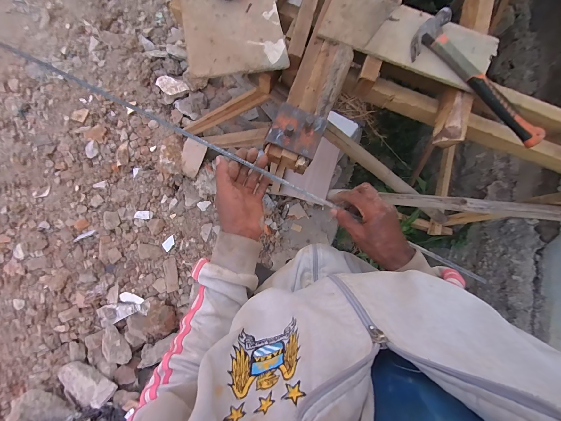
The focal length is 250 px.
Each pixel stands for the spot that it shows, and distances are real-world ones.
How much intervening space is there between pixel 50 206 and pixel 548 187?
2580mm

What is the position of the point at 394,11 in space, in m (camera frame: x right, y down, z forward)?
(0.250, -0.435, 0.542)

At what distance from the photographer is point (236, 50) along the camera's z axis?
509mm

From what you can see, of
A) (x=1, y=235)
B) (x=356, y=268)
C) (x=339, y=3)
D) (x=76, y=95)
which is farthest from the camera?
(x=76, y=95)

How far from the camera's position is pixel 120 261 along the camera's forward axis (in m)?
1.354

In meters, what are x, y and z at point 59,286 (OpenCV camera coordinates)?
(-1.179, 0.407, 1.319)

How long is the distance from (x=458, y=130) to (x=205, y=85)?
4.395 ft

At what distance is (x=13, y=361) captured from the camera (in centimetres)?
125.7

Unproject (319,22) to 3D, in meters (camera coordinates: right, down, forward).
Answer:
(0.084, -0.405, 0.534)

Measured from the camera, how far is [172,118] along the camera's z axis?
5.061 feet

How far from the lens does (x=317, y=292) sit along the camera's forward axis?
0.866 feet

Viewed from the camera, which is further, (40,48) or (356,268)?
(40,48)

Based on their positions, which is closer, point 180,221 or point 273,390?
point 273,390

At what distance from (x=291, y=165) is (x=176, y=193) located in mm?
1115

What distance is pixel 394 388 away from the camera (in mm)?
159

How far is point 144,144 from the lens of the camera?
1498 mm

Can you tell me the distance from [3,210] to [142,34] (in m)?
1.353

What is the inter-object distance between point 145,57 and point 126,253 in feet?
4.034

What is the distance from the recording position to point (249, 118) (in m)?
1.440

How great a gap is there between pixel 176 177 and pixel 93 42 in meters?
1.108

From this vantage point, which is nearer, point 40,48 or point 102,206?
point 102,206

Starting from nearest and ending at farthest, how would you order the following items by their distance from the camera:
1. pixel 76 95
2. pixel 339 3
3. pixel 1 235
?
pixel 339 3, pixel 1 235, pixel 76 95

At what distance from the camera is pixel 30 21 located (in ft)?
5.407
